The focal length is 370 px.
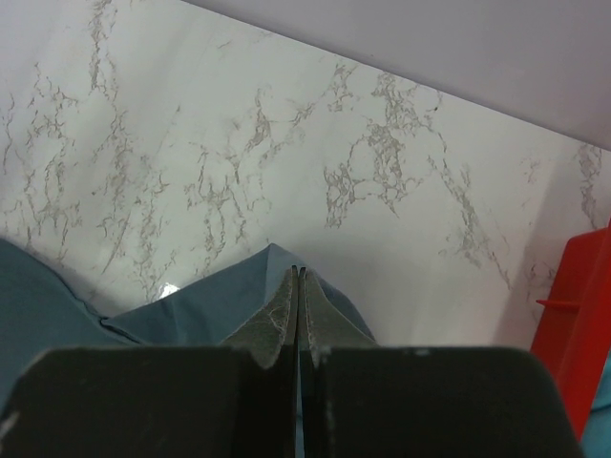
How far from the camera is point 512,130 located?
0.973ft

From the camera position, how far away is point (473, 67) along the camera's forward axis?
0.897ft

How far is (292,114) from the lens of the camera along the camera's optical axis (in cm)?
30.2

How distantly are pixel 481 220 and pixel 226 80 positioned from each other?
0.766 ft

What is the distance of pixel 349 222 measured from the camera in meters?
0.29

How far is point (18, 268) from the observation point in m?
0.29

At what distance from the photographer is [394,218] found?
0.29 metres

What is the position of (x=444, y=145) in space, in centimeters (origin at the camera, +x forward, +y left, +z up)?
(29.6, -11.2, 6.7)

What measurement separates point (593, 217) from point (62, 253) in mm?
414

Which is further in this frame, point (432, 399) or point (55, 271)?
point (55, 271)

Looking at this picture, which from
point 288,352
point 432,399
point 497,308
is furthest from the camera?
point 497,308

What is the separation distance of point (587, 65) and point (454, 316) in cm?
18.9

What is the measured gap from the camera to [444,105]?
0.987ft

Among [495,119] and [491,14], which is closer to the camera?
[491,14]

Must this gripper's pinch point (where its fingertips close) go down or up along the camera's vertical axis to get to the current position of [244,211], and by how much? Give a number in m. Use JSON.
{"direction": "up", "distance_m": 0.035}

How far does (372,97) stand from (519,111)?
115 mm

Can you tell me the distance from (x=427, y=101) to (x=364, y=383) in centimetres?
30.9

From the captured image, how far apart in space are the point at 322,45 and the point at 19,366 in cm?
34.5

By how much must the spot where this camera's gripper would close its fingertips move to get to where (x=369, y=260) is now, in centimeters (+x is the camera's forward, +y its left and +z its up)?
(13.5, -5.2, -0.3)

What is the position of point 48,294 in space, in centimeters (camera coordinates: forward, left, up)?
(28.3, 19.6, -4.9)

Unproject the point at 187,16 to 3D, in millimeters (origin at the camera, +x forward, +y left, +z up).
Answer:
(317, 100, 183)

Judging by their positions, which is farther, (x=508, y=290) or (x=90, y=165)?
(x=90, y=165)

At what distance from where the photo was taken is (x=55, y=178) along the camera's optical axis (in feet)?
0.98

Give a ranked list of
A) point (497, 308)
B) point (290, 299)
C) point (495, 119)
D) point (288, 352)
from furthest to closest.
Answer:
1. point (495, 119)
2. point (497, 308)
3. point (290, 299)
4. point (288, 352)

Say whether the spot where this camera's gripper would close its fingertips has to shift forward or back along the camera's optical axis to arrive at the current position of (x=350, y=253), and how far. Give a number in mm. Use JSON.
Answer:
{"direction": "forward", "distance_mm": 136}

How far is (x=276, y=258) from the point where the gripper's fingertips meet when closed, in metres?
0.13

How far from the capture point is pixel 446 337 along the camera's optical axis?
10.81 inches
